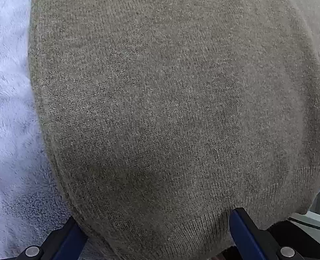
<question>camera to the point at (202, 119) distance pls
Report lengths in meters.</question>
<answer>roughly 0.113 meters</answer>
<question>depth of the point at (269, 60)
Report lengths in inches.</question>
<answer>roughly 5.2 inches</answer>
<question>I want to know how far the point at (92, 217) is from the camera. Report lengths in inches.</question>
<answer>roughly 3.7 inches</answer>
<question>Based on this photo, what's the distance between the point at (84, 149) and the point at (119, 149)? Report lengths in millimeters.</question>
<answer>roughly 18 millimeters</answer>
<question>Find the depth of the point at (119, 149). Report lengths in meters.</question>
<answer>roughly 0.099 meters</answer>
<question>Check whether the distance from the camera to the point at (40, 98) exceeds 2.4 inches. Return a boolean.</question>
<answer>true</answer>
